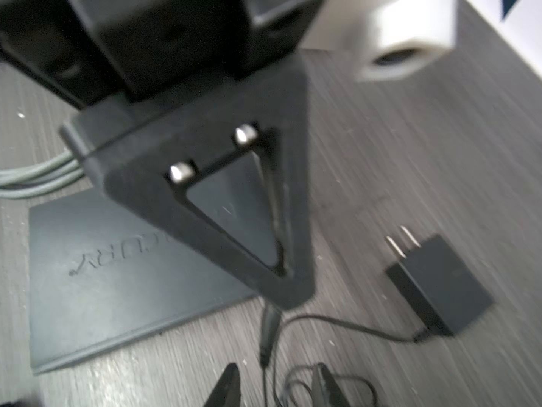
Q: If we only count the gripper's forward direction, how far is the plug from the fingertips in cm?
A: Roughly 6.1 centimetres
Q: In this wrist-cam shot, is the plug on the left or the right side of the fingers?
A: Right
